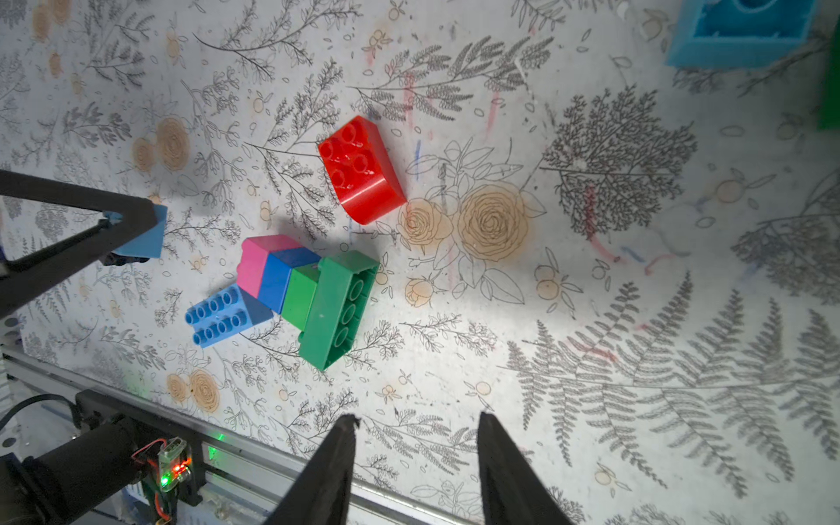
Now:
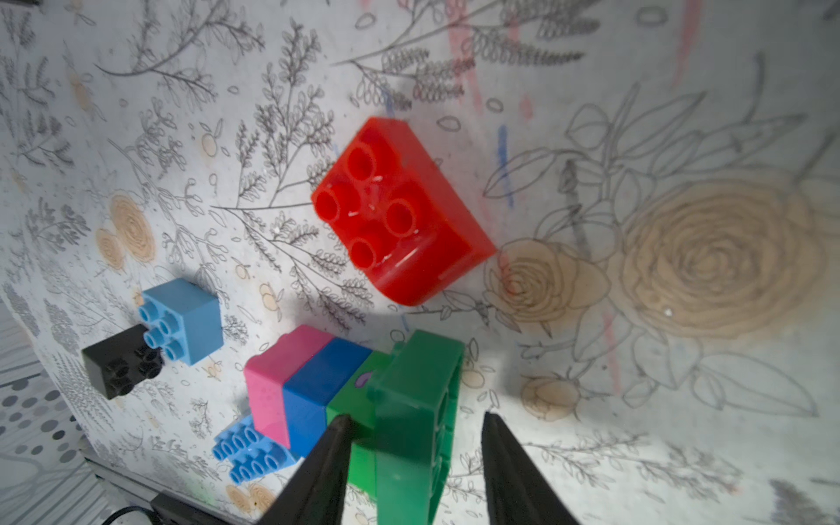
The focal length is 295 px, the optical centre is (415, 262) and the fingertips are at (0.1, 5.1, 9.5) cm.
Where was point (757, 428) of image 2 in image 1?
[504, 311]
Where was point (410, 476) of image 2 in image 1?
[329, 315]
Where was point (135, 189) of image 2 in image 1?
[188, 117]
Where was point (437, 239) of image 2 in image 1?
[377, 181]
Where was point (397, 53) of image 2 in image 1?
[379, 92]
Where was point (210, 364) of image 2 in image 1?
[198, 258]
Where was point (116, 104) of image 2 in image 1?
[199, 61]
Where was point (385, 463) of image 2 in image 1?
[316, 308]
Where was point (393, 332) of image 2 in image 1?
[342, 244]
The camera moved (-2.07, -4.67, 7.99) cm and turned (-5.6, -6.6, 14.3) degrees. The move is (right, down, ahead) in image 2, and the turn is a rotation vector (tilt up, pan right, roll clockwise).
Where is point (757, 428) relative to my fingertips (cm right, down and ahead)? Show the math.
Same point in image 1: (504, 311)
Lens distortion: small
Corrected for the turn = (504, 311) rotated by (5.6, 6.6, -14.3) degrees = (548, 255)
Disparity in x = 548 − 757 = -209 px
Pixels from centre = 548 − 415 = 133 px
Depth = (focal length × move right − pixels from centre × move ahead) / disparity = (295 × (-2.07) − 133 × 7.99) / (-209) = (-610.65 − 1062.67) / (-209) = -1673.32 / (-209) = 8.0 cm
Right of the camera ≈ 9.3 cm
Down from the camera ≈ 4.2 cm
Offset = (right, down, depth) − fingertips = (9.3, 4.2, 8.0) − (0.1, 5.1, 9.5) = (9.2, -0.9, -1.5) cm
Between the fingers? no
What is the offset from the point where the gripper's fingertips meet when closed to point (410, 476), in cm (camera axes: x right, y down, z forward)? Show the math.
Same point in image 1: (329, 315)
Lens distortion: small
Corrected for the turn = (329, 315) rotated by (5.6, 6.6, -14.3) degrees = (377, 300)
Disparity in y = 300 − 476 = -176 px
Pixels from centre = 300 − 262 = 38 px
Depth = (focal length × move down − pixels from centre × move ahead) / disparity = (295 × (-4.67) − 38 × 7.99) / (-176) = (-1377.65 − 303.62) / (-176) = -1681.27 / (-176) = 9.6 cm
Right of the camera ≈ -0.2 cm
Down from the camera ≈ 6.5 cm
Offset = (right, down, depth) − fingertips = (-0.2, 6.5, 9.6) − (0.1, 5.1, 9.5) = (-0.3, 1.4, 0.1) cm
Between the fingers? maybe
